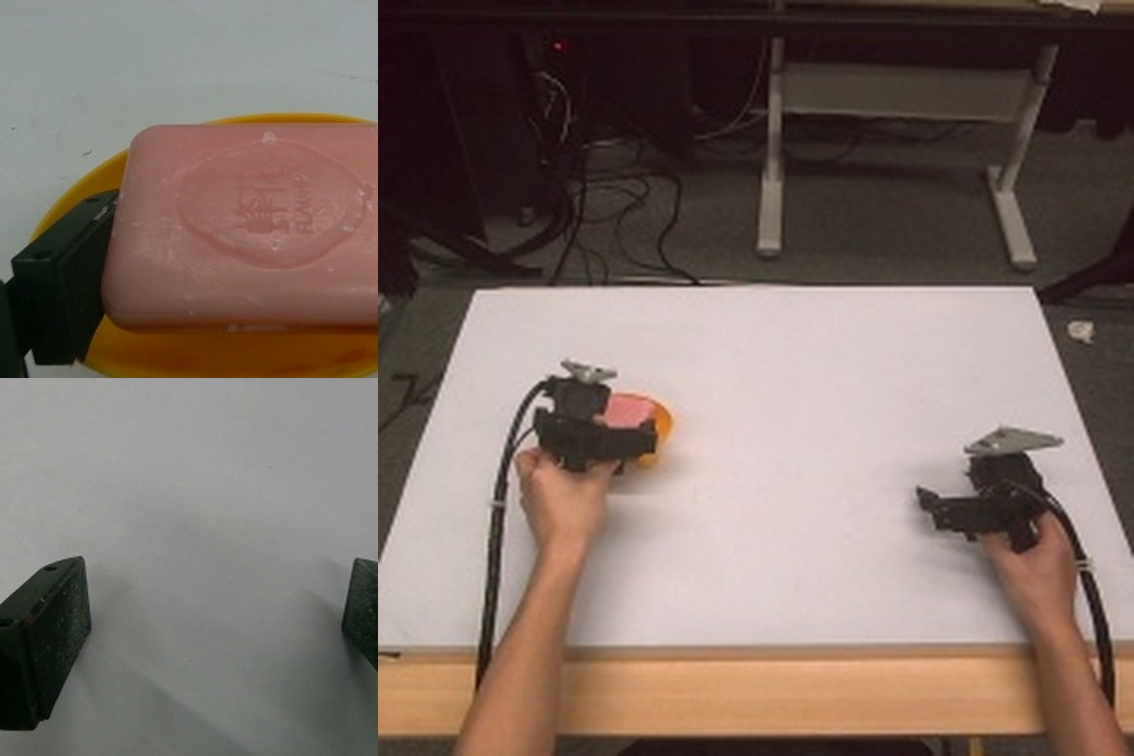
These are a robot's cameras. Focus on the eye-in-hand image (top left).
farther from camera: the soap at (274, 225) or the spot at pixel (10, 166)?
The spot at pixel (10, 166).
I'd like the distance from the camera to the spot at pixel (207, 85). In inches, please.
7.4in.
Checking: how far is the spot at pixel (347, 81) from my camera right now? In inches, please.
7.1in.
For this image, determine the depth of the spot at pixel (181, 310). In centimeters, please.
6.9cm.
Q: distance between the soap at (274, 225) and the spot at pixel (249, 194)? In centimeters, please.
0.9cm.
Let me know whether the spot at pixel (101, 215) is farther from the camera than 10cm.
No.
